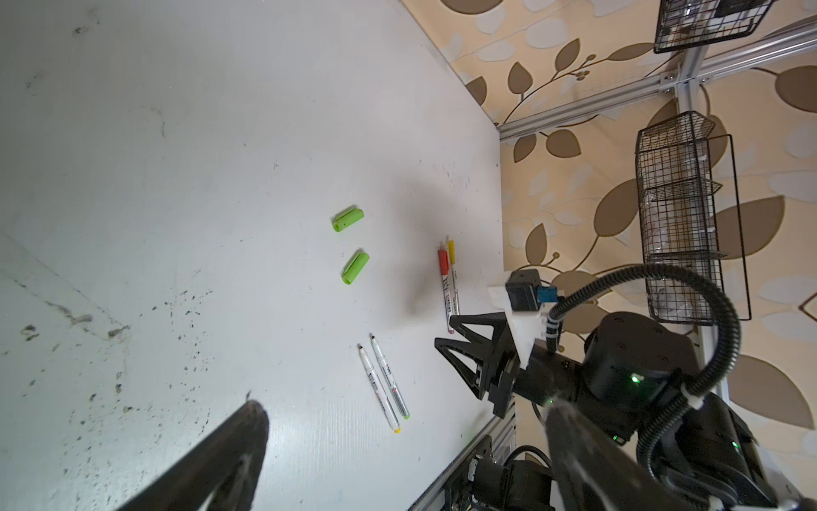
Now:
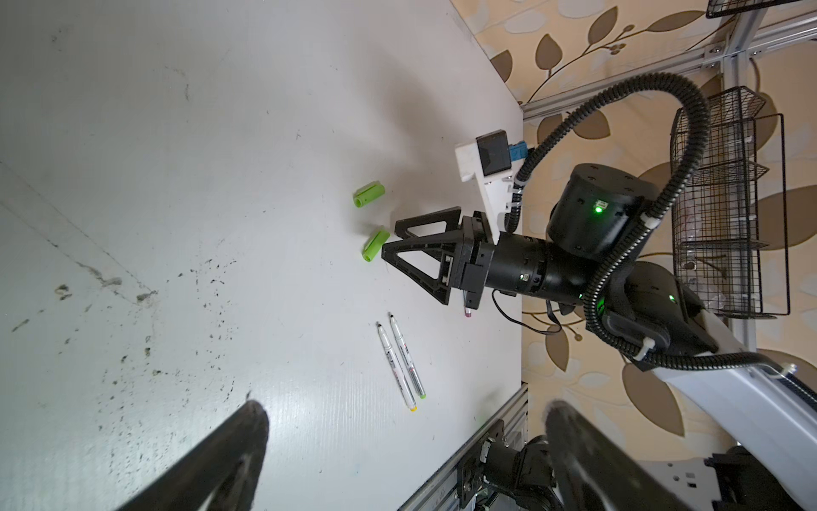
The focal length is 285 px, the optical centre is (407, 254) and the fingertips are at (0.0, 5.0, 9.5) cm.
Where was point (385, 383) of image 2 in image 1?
[368, 405]
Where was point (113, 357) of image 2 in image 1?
[81, 396]
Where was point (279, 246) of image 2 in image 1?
[257, 274]
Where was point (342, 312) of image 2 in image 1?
[322, 336]
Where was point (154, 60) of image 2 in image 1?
[130, 100]
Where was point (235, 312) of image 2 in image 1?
[211, 343]
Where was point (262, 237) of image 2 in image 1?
[239, 266]
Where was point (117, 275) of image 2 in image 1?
[87, 312]
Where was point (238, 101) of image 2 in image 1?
[215, 136]
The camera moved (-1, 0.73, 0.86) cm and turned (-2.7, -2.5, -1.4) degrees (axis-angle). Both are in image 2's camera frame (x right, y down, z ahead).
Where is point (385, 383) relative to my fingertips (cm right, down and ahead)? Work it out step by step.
Same point in image 1: (368, 405)
Lens distortion: small
With the camera's turn undone = (368, 405) rotated by (2.7, 2.5, 1.4) degrees = (378, 387)
Shift in x = 378 - 385 = -7 px, too small to triangulate
Depth ≈ 33.4 cm
Right of the camera ≈ -2.5 cm
Down from the camera ≈ 14.2 cm
From the fingertips = (right, down, depth) - fingertips = (-2.5, 14.2, 33.4) - (0.0, 5.0, 9.5) = (-2.5, 9.2, 23.9) cm
Between the fingers? no
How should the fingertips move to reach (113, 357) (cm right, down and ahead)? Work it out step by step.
Same point in image 1: (81, 396)
Lens distortion: small
With the camera's turn undone = (81, 396) rotated by (2.7, 2.5, 1.4) degrees = (112, 366)
Shift in y = 366 - 357 = 9 px, too small to triangulate
Depth ≈ 16.0 cm
Right of the camera ≈ -16.6 cm
Down from the camera ≈ 5.4 cm
From the fingertips = (right, down, depth) - fingertips = (-16.6, 5.4, 16.0) - (0.0, 5.0, 9.5) = (-16.6, 0.4, 6.5) cm
Between the fingers? no
